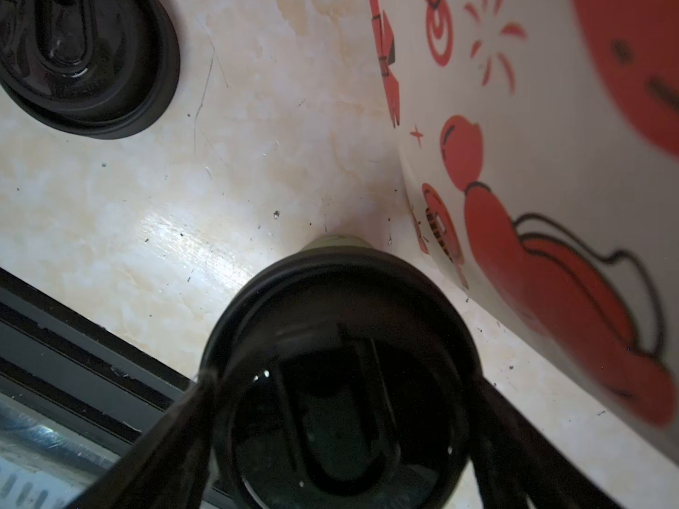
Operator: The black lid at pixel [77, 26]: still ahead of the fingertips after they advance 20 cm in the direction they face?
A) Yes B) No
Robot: B
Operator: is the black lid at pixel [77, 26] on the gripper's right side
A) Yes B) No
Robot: B
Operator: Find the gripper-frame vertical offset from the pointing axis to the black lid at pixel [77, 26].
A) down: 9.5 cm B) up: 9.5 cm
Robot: B
